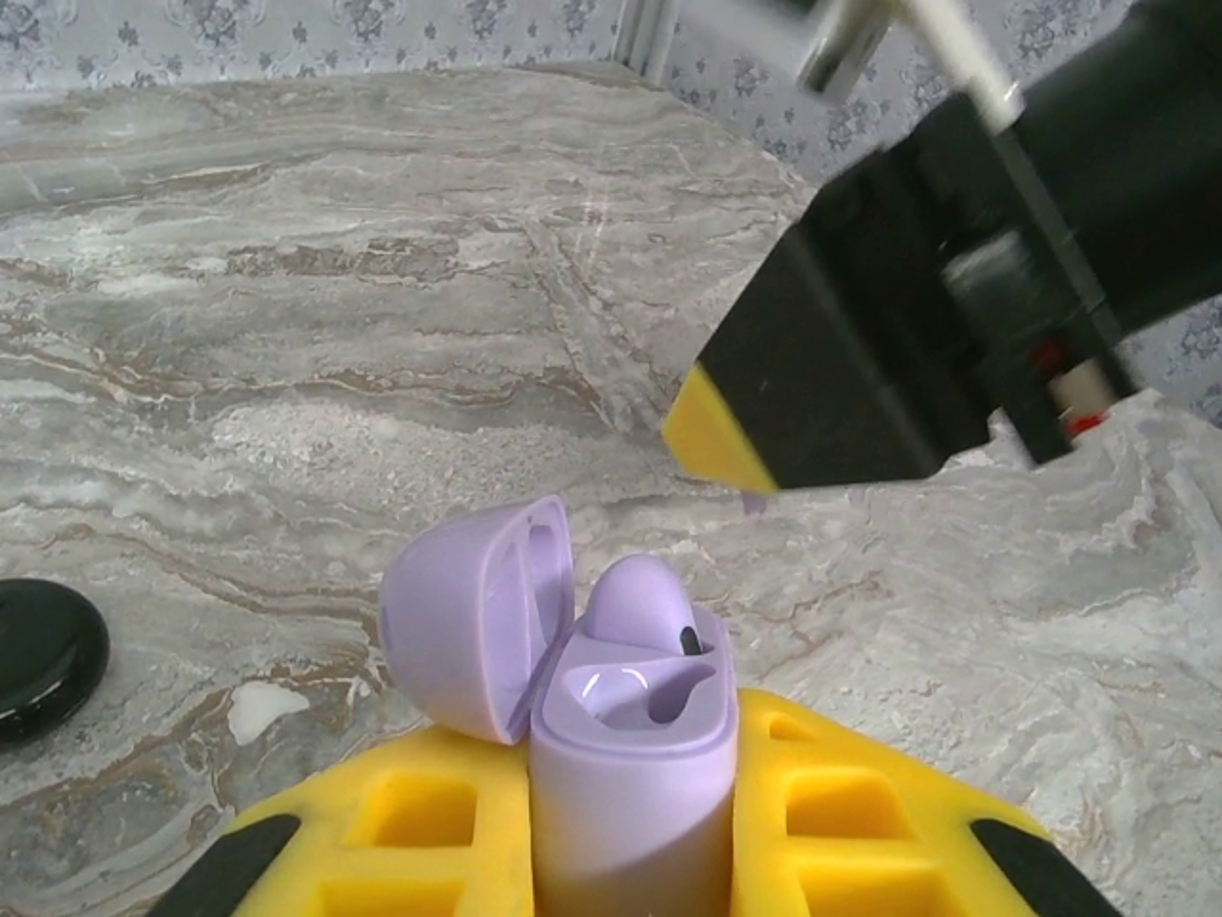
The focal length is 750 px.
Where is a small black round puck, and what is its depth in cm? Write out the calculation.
Location: (52, 631)
Opposite edges: (54, 583), (54, 726)
Apparent size = 726 − 583 = 143 px
Real size ≈ 4.0 cm
Distance = focal length × real size ÷ apparent size = 750 × 4.0 ÷ 143 = 21.0 cm
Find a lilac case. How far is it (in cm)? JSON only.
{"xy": [625, 698], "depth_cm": 7.2}
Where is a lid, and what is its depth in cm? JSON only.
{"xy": [478, 597], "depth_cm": 6.3}
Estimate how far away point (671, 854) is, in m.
0.06
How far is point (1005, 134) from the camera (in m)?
0.13
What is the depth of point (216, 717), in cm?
21.6
